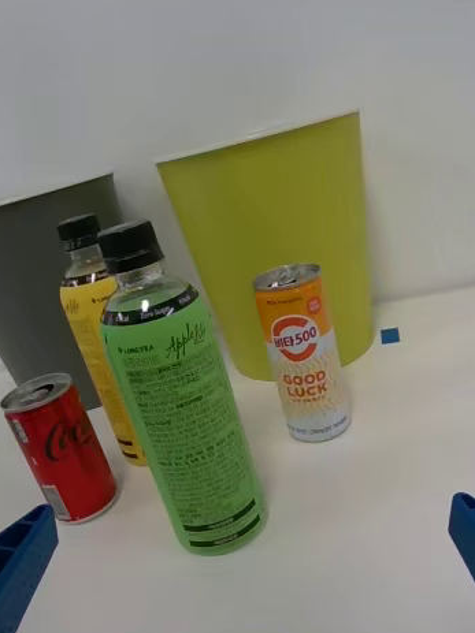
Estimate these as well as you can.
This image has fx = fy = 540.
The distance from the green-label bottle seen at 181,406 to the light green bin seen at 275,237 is 23 cm.
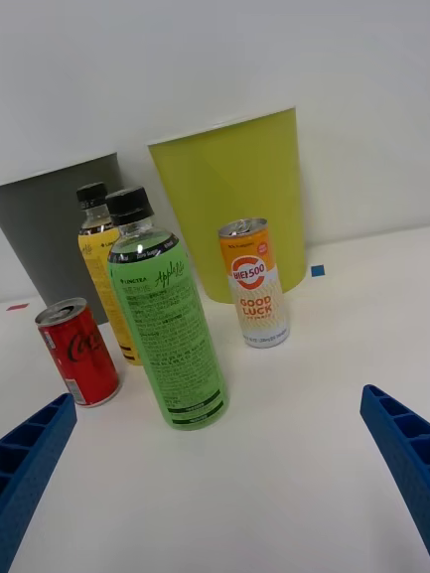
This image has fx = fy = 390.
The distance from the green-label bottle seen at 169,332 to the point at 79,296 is 31 cm.
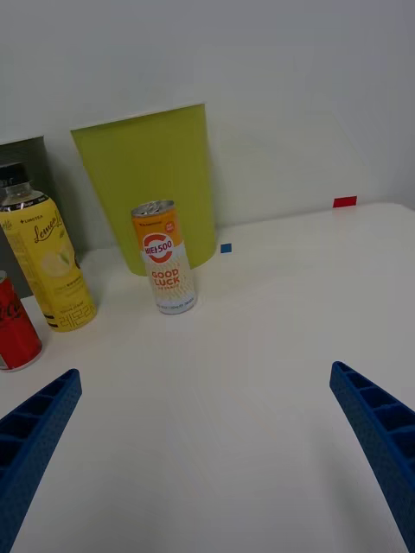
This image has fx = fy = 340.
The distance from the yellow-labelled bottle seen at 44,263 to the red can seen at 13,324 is 8 cm.
